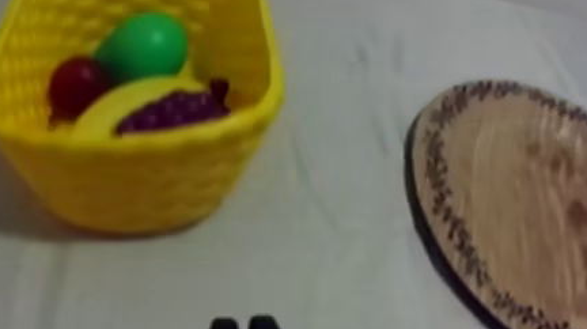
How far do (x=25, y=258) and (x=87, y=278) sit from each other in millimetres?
50

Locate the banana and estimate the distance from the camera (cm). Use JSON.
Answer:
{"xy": [131, 95], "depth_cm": 34.8}

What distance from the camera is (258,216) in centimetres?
37.4

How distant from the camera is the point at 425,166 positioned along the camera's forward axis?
0.41 meters

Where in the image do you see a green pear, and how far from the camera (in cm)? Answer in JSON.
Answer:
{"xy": [143, 42], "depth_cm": 39.1}

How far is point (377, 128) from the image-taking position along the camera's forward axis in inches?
17.78

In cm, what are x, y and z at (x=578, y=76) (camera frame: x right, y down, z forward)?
(35.4, -11.2, 57.6)

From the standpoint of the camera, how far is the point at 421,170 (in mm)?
411

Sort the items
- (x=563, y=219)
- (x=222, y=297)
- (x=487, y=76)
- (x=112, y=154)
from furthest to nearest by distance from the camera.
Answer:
(x=487, y=76), (x=563, y=219), (x=222, y=297), (x=112, y=154)

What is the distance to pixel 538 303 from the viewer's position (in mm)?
348

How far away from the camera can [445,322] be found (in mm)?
334

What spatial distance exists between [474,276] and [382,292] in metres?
0.07

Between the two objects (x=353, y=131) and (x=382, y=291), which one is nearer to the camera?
(x=382, y=291)

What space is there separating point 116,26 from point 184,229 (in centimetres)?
19.9

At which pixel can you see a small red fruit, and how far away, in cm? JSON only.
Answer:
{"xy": [76, 82], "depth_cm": 37.2}

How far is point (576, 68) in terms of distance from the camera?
1.935ft

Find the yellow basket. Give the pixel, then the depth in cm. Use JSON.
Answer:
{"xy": [143, 180], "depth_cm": 28.5}

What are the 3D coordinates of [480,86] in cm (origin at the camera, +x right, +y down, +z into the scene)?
(18.6, -7.9, 49.6)

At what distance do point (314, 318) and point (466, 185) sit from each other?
0.17 meters

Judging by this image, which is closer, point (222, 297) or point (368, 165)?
point (222, 297)

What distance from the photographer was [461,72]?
53.1cm
